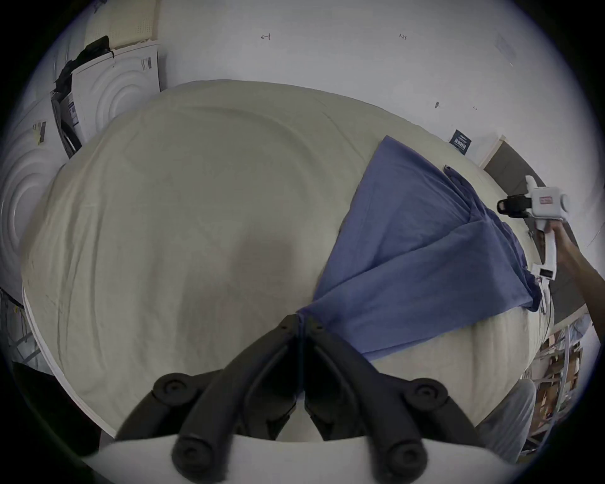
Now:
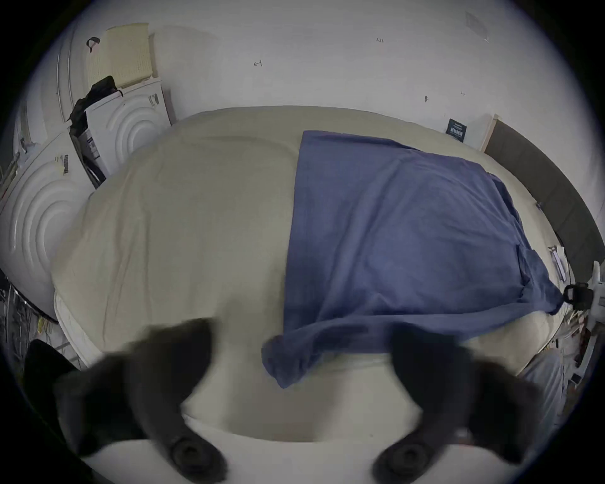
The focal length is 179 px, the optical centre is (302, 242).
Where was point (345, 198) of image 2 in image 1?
[356, 207]
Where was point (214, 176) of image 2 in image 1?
[188, 154]
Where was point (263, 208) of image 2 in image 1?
[245, 208]
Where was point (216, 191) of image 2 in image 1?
[186, 175]
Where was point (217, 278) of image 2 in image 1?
[176, 312]
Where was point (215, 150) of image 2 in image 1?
[197, 122]
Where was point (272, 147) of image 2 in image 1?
[267, 126]
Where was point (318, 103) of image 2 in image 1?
[323, 88]
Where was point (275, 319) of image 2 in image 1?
hidden
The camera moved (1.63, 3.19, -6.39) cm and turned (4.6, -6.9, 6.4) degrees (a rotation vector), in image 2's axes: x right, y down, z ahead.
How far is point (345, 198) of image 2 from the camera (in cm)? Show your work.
Match in image 1: (356, 207)
Lens distortion: small
Without the rotation = (356, 207) rotated by (-4.6, 6.9, -6.4) degrees = (376, 213)
Parallax in x = 376 − 345 = 31 px
Pixels from centre = 376 − 302 = 74 px
Depth = (focal length × move right − pixels from centre × move ahead) / parallax = (179 × 1.63 − 74 × (-6.39)) / 31 = (291.77 − (-472.86)) / 31 = 764.63 / 31 = 24.7 cm
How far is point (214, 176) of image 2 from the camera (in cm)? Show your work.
Match in image 1: (188, 154)
Lens distortion: too large to triangulate
Depth ≈ 28.3 cm
